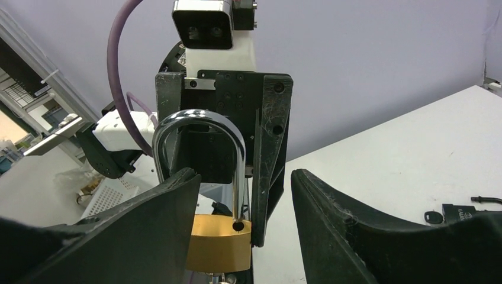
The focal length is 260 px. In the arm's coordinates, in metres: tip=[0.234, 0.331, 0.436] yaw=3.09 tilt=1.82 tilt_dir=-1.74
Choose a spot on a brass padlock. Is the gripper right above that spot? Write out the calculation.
Brass padlock: at (220, 242)
Spot straight below the gripper: (267, 208)
Error right in the image: about -0.028 m
Error up in the image: about -0.020 m
Image right, in the arm's axes = (cos(yaw), sin(yaw)) = (cos(3.09), sin(3.09)) = (-0.999, 0.052)
Image up, in the arm's axes = (-sin(yaw), cos(yaw)) = (-0.052, -0.999)
Move = error right * image right + error up * image up = -0.028 * (-0.999, 0.052) + (-0.020) * (-0.052, -0.999) = (0.029, 0.019) m
Target = tip + move = (0.234, 0.331) + (0.029, 0.019) = (0.263, 0.350) m
Distance to move = sqrt(0.029^2 + 0.019^2) = 0.035 m
Lined up (within 0.02 m)? 0.035 >= 0.02, so no
